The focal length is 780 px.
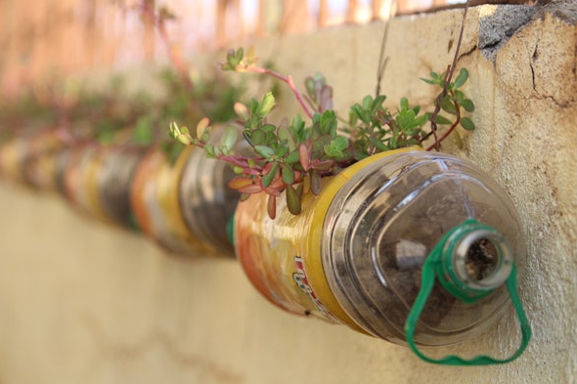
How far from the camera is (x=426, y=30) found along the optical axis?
101 cm

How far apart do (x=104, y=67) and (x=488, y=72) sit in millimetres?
1841

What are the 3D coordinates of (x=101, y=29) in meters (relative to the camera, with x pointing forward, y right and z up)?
(2.57, -0.62, 0.54)

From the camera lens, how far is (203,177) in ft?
4.00

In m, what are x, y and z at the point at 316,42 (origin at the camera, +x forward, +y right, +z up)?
(1.29, 0.05, 0.25)

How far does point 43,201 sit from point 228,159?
6.69 ft

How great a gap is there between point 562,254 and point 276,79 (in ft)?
2.31

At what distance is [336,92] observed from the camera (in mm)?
1207

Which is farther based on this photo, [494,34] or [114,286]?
[114,286]

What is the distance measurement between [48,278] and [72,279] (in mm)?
293

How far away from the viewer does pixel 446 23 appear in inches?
38.0

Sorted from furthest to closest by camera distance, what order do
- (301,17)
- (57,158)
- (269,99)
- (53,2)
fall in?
(53,2), (57,158), (301,17), (269,99)

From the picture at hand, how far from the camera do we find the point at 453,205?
692 mm

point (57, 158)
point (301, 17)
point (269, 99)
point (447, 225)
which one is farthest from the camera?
point (57, 158)

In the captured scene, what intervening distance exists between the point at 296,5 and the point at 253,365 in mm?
689

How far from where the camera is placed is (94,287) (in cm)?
228

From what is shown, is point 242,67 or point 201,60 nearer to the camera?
point 242,67

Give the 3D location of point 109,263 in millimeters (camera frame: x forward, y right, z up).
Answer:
(2175, -503, -200)

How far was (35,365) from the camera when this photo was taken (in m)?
2.87

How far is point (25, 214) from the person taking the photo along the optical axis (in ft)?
9.88

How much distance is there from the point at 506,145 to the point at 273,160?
0.83ft

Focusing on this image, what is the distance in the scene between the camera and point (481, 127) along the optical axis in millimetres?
876
